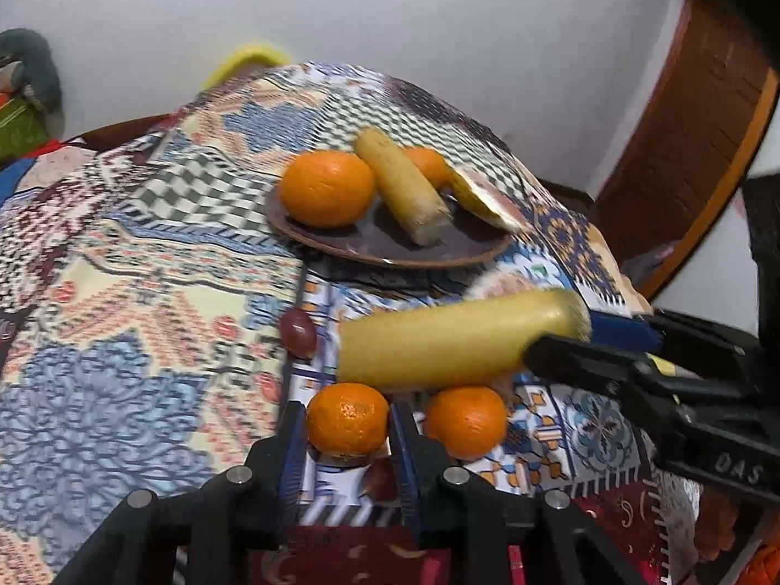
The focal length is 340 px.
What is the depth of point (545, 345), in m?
0.116
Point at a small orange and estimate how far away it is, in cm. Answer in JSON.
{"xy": [347, 420], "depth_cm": 11.5}
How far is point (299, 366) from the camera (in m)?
0.164
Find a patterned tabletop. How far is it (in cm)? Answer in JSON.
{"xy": [129, 312], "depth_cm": 15.6}
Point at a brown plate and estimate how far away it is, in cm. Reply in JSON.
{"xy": [392, 247], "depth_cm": 22.7}
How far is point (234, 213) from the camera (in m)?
0.233
